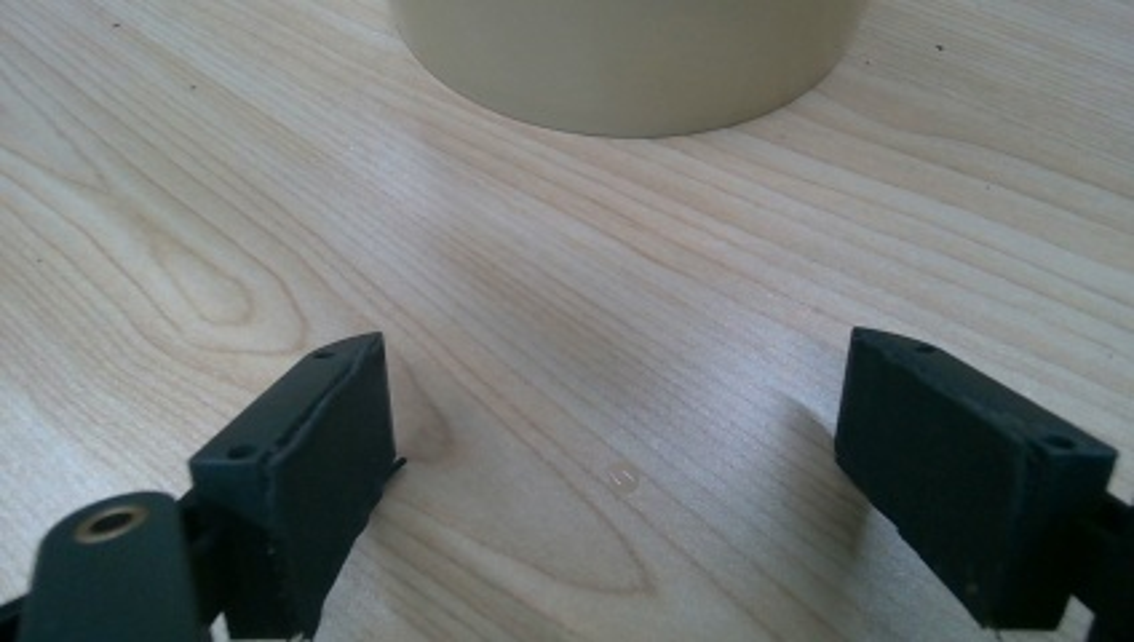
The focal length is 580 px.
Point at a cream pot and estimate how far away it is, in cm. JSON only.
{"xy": [629, 60], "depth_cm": 12.1}
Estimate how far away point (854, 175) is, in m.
0.135
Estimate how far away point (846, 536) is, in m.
0.096
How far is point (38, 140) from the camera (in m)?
0.139
